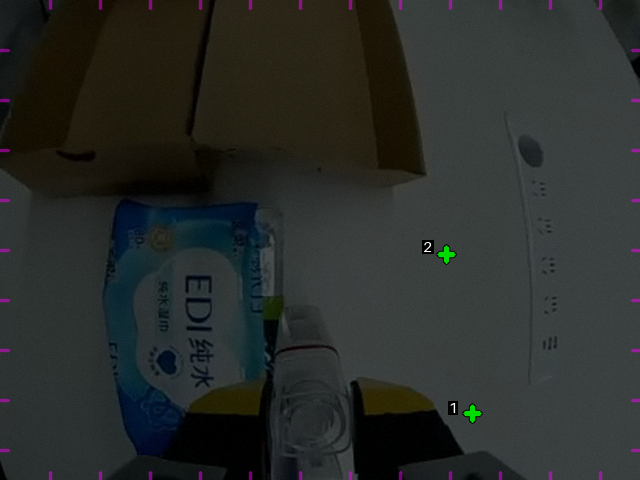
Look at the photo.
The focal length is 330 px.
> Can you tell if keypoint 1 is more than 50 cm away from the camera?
Nope
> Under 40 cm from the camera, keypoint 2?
Yep
